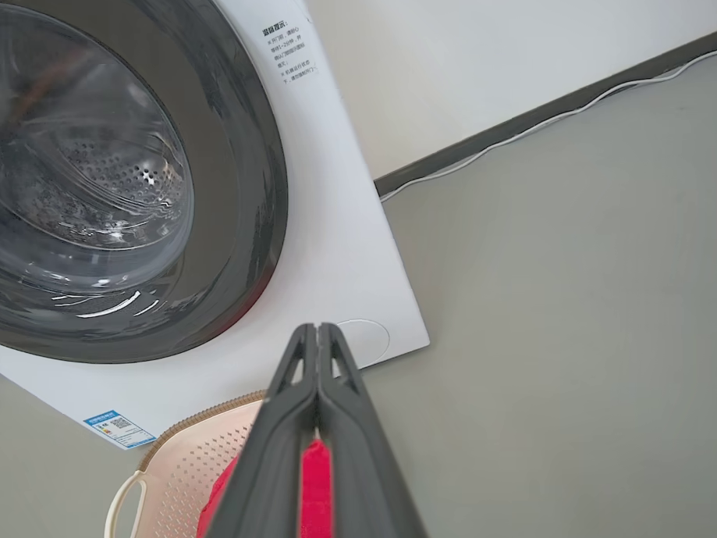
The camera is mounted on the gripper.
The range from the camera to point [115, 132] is 16.0 in.
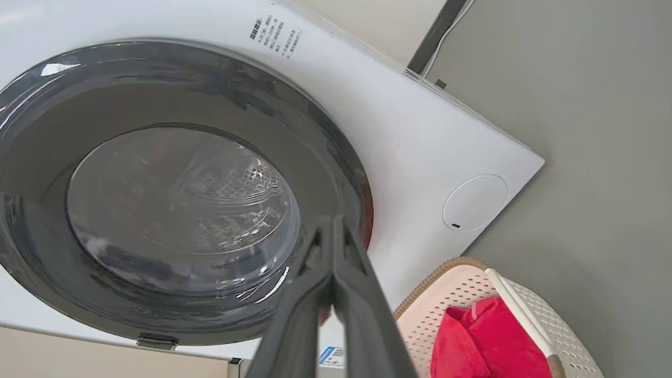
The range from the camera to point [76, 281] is 18.6 in.
